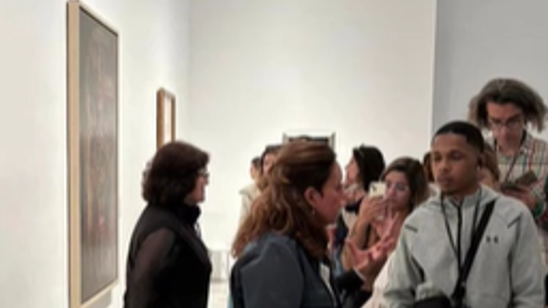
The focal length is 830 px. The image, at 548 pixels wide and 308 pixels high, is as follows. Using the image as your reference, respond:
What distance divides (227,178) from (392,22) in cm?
280

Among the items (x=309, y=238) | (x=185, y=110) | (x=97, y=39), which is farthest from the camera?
(x=185, y=110)

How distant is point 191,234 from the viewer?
3.34m

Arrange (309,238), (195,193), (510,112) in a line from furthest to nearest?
(510,112), (195,193), (309,238)

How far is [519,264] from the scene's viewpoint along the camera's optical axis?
289cm

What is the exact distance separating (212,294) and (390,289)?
669 cm

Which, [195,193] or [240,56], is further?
[240,56]

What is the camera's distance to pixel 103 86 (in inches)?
212

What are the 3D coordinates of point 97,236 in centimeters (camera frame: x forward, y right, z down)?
(516, -112, 52)

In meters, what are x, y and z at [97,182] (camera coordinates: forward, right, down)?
(5.17, -1.12, 0.18)

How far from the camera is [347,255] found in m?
4.11

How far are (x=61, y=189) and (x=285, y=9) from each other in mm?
6766

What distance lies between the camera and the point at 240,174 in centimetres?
1068

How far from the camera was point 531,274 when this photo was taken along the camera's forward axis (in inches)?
113

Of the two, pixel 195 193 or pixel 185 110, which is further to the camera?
pixel 185 110

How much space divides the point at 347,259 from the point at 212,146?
6721 millimetres

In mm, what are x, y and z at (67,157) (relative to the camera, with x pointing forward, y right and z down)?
(4511, -1146, 14)

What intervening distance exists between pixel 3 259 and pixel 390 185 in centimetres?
175

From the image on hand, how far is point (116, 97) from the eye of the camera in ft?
19.2

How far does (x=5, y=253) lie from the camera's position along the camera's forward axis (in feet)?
11.2

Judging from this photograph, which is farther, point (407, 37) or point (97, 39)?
point (407, 37)

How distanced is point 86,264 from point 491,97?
7.99ft

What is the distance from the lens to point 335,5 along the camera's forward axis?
1076 cm
